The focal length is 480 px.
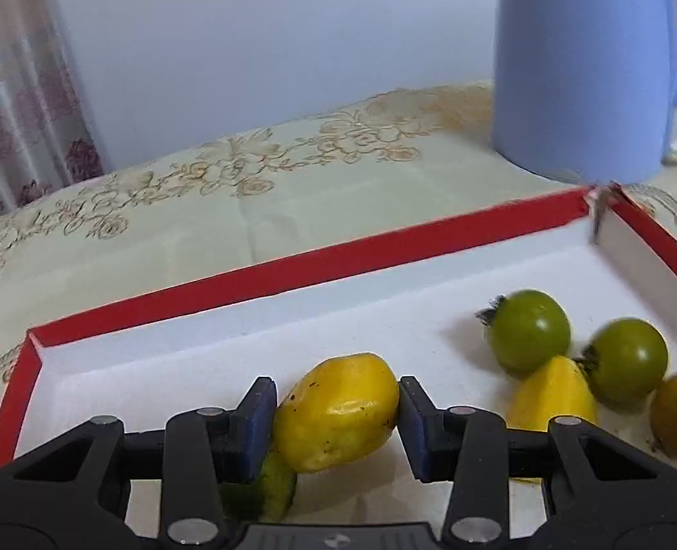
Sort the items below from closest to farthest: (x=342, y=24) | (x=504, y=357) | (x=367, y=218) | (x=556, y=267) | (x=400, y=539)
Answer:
(x=400, y=539), (x=504, y=357), (x=556, y=267), (x=367, y=218), (x=342, y=24)

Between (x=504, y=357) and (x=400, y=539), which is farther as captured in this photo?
(x=504, y=357)

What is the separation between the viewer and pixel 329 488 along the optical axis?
0.548 feet

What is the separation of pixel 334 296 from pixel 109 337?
11.5 centimetres

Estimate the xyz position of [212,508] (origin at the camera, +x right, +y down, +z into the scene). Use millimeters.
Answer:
(-19, 36, 67)

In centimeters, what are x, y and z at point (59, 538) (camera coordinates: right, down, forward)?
(-3.9, 3.7, 5.2)

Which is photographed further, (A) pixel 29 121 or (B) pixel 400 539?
(A) pixel 29 121

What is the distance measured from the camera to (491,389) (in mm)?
191

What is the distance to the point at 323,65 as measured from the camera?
3.065 ft

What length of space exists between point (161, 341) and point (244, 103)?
0.887 meters

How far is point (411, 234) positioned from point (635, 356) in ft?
0.389

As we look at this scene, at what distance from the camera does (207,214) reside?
34.7 centimetres

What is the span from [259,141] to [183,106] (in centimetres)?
68.3

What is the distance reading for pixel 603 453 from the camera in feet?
0.269

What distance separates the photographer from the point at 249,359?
8.80 inches

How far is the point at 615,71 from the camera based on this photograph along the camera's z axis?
0.889 feet

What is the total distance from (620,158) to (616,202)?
0.102 metres

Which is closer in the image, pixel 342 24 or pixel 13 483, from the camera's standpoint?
pixel 13 483

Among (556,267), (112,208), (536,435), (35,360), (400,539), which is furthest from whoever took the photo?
(112,208)

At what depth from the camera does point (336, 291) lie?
0.234 meters

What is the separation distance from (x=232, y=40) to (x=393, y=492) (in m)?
0.975

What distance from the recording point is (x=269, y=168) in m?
0.398

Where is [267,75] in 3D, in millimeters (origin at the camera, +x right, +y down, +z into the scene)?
(-150, -424, 960)
